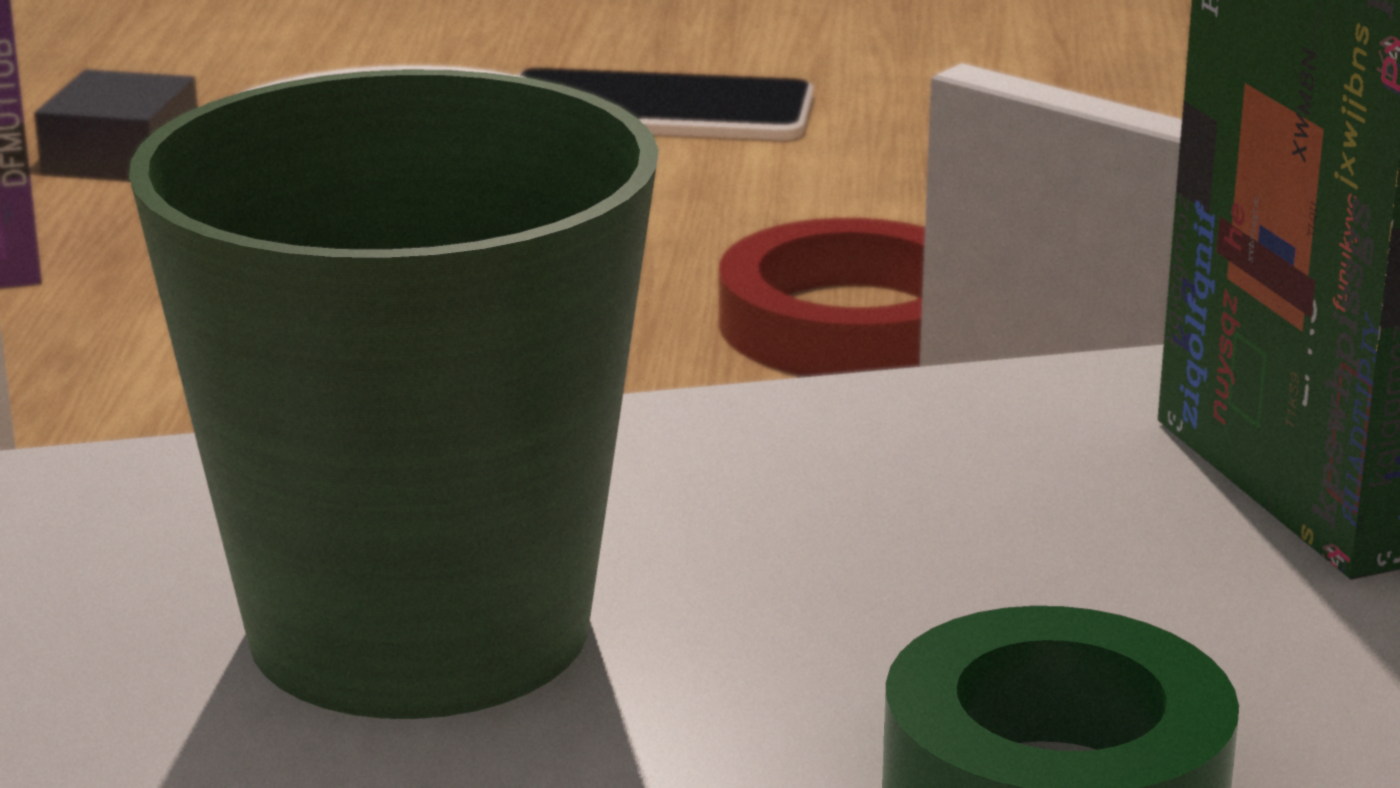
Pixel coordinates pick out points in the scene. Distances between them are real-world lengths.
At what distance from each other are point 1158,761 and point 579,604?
0.105 meters

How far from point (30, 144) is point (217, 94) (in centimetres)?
10.4

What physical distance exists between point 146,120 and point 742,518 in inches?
30.61

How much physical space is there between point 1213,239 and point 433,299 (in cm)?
17.5

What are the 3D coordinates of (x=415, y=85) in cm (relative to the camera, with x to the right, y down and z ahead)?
(-4.9, -5.3, 47.5)

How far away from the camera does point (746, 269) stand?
1098mm

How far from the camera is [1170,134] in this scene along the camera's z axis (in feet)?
2.291

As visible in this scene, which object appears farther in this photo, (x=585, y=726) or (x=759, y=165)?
(x=759, y=165)

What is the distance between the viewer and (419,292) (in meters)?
0.406

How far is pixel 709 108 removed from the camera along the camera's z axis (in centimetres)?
131.3

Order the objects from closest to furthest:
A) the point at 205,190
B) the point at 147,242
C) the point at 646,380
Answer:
the point at 147,242 → the point at 205,190 → the point at 646,380

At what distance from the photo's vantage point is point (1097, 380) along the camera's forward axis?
1.863 ft

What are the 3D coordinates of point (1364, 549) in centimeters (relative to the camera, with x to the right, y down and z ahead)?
(11.8, 2.8, 49.0)

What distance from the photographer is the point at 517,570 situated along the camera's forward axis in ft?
1.450

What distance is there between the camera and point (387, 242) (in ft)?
1.585

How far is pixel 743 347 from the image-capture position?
1080mm

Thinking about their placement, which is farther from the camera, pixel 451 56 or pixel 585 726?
pixel 451 56

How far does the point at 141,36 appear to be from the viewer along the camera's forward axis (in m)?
1.436

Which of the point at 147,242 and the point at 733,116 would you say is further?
the point at 733,116

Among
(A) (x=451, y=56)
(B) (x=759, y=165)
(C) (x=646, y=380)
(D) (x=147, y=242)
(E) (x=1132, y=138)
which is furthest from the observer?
(A) (x=451, y=56)

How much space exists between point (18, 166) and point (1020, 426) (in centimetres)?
67.2

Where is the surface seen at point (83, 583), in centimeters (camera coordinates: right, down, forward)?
(-11.0, 3.4, 49.2)

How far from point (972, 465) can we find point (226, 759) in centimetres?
16.4
